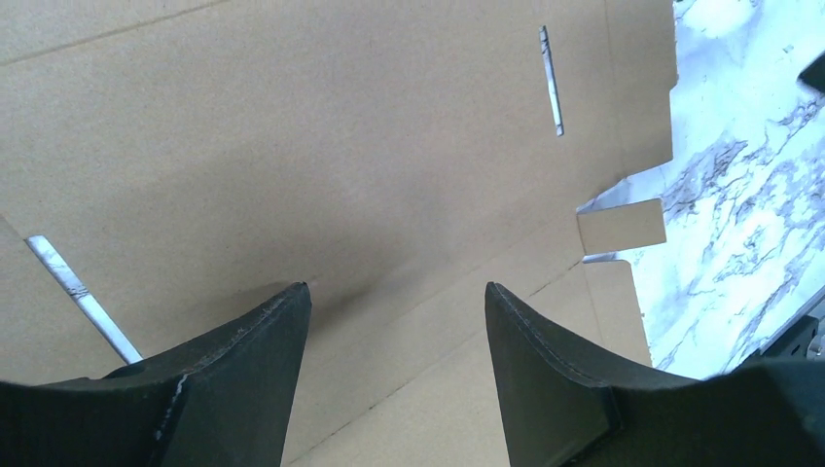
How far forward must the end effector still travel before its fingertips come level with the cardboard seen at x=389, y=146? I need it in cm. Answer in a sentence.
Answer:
The fingertips would come level with the cardboard seen at x=389, y=146 after a forward move of 5.0 cm.
